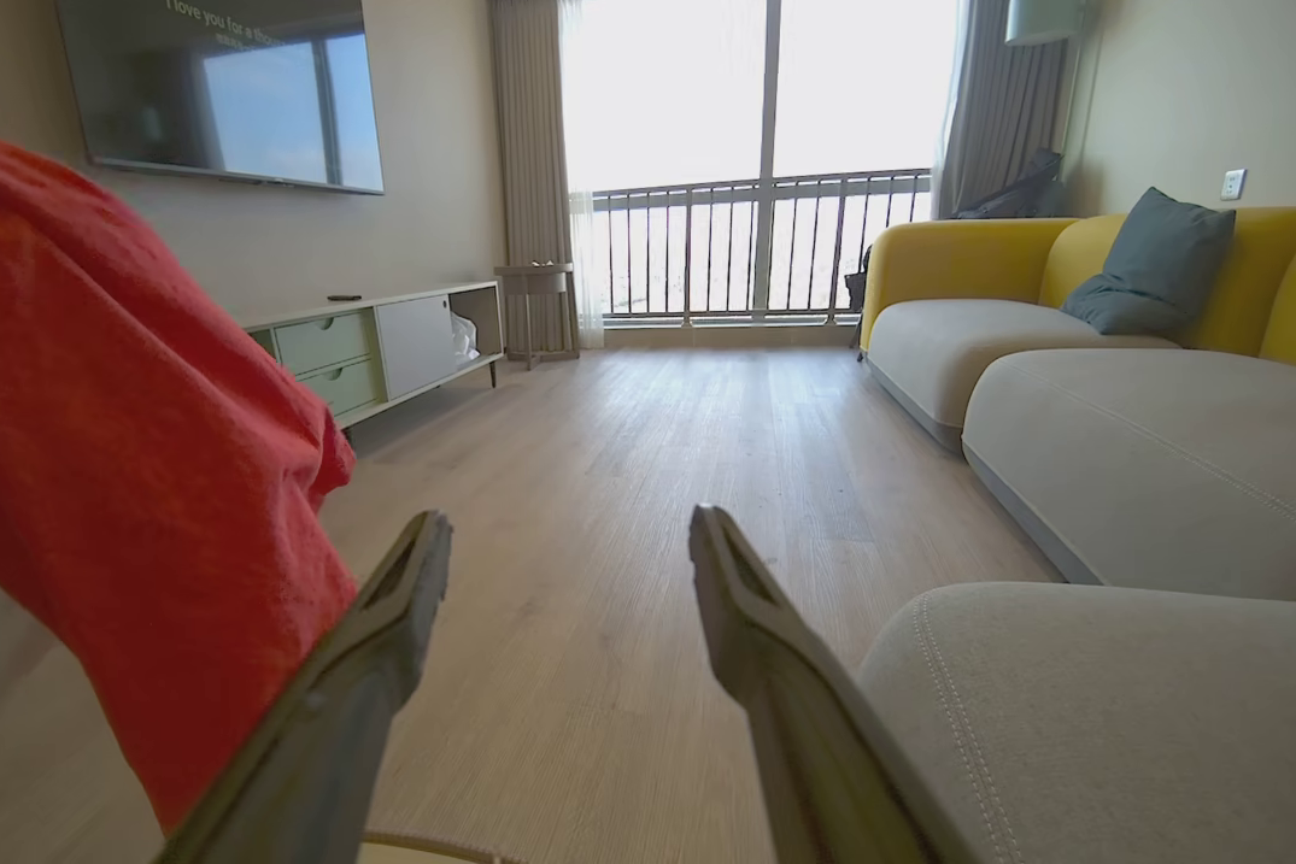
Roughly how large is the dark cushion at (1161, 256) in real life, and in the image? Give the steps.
Actual span ≈ 34.6 cm
Edges: (1117, 334), (1192, 204)
Span in the image = √((1192 − 1117)² + (334 − 204)²) = 150 px
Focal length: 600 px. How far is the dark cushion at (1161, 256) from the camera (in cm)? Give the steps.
Distance from the camera = focal length × actual span ÷ span in the image = 600 × 34.6 ÷ 150 = 138.4 cm
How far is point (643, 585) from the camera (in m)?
1.13
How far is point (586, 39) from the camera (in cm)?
333.8
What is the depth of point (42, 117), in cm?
126.5
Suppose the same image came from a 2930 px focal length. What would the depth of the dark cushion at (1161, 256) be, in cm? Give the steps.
Distance from the camera = focal length × actual span ÷ span in the image = 2930 × 34.6 ÷ 150 = 675.9 cm
